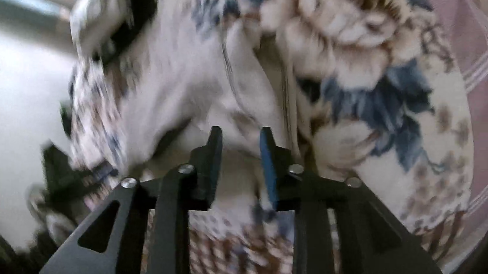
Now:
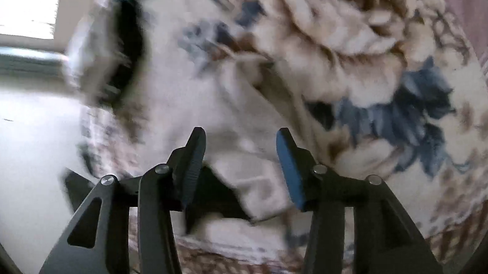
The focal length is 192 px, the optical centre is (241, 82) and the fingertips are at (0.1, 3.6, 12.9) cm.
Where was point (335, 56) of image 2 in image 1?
[329, 42]
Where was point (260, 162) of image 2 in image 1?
[244, 124]
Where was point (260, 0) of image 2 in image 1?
out of view
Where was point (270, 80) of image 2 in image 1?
[268, 50]
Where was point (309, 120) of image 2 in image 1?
[296, 90]
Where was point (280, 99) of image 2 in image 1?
[273, 67]
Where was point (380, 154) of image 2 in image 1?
[358, 135]
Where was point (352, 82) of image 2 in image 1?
[340, 65]
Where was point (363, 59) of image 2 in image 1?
[353, 48]
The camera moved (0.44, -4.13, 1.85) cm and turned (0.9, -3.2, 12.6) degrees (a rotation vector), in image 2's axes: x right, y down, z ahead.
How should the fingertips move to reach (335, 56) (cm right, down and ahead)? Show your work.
Same point in image 1: (329, 42)
Lens distortion: too large to triangulate
Depth ≈ 18.4 cm
Right of the camera ≈ 10.0 cm
Down from the camera ≈ -2.7 cm
Offset = (right, down, depth) − fingertips = (10.0, -2.7, 18.4) − (0.1, 3.6, 12.9) = (9.9, -6.3, 5.5) cm
Between the fingers? no
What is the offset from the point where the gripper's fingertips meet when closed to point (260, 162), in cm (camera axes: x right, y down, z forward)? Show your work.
Same point in image 1: (244, 124)
Lens distortion: too large to triangulate
Depth ≈ 19.9 cm
Right of the camera ≈ 2.1 cm
Down from the camera ≈ 9.0 cm
Offset = (right, down, depth) − fingertips = (2.1, 9.0, 19.9) − (0.1, 3.6, 12.9) = (2.0, 5.4, 7.0) cm
Between the fingers? no
